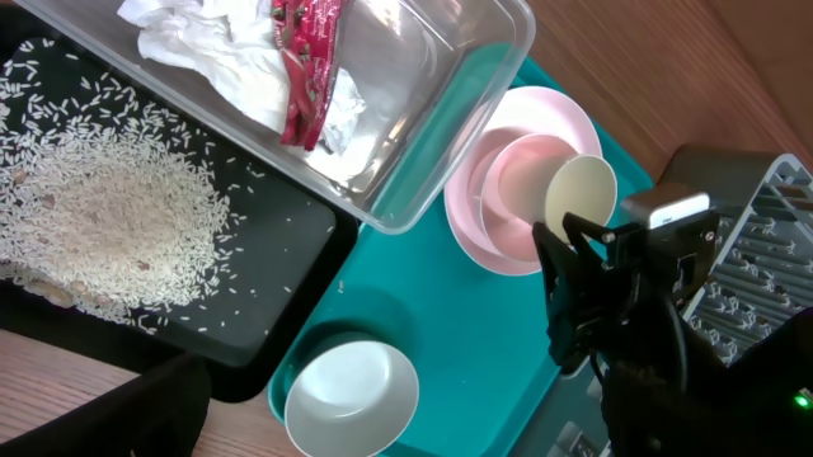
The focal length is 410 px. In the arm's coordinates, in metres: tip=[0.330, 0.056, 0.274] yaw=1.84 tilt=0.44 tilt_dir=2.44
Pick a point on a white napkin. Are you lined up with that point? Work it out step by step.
White napkin: pixel (207, 37)
Where the gripper would land: (287, 203)
Error right in the picture ≈ -0.050 m
Error up in the picture ≈ 0.120 m
Picture right, in the arm's axes = (cos(yaw), sin(yaw)) = (cos(1.84), sin(1.84)) = (-0.266, 0.964)
Picture up, in the arm's axes = (-sin(yaw), cos(yaw)) = (-0.964, -0.266)
Move = error right · picture right + error up · picture up = -0.050 · (-0.266, 0.964) + 0.120 · (-0.964, -0.266) = (-0.102, -0.080) m
New position = tip + move = (0.330, 0.056) + (-0.102, -0.080) = (0.228, -0.024) m
Length of the move = √((-0.102)² + (-0.080)²) = 0.130 m
Lined up (within 0.02 m)? 0.130 ≥ 0.02, so no
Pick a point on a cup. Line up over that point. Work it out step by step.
Cup: pixel (351, 404)
Where the gripper would land: (287, 203)
Error right in the picture ≈ 0.051 m
Error up in the picture ≈ -0.205 m
Picture right, in the arm's axes = (cos(yaw), sin(yaw)) = (cos(1.84), sin(1.84)) = (-0.266, 0.964)
Picture up, in the arm's axes = (-sin(yaw), cos(yaw)) = (-0.964, -0.266)
Move = error right · picture right + error up · picture up = 0.051 · (-0.266, 0.964) + (-0.205) · (-0.964, -0.266) = (0.184, 0.104) m
New position = tip + move = (0.330, 0.056) + (0.184, 0.104) = (0.514, 0.160) m
Length of the move = √(0.184² + 0.104²) = 0.211 m
Lined up before moving (within 0.02 m)? 0.211 ≥ 0.02, so no
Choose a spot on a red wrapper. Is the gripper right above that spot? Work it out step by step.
Red wrapper: pixel (306, 18)
Where the gripper would land: (287, 203)
Error right in the picture ≈ 0.013 m
Error up in the picture ≈ 0.135 m
Picture right, in the arm's axes = (cos(yaw), sin(yaw)) = (cos(1.84), sin(1.84)) = (-0.266, 0.964)
Picture up, in the arm's axes = (-sin(yaw), cos(yaw)) = (-0.964, -0.266)
Move = error right · picture right + error up · picture up = 0.013 · (-0.266, 0.964) + 0.135 · (-0.964, -0.266) = (-0.134, -0.023) m
New position = tip + move = (0.330, 0.056) + (-0.134, -0.023) = (0.196, 0.033) m
Length of the move = √((-0.134)² + (-0.023)²) = 0.136 m
Lined up (within 0.02 m)? 0.136 ≥ 0.02, so no
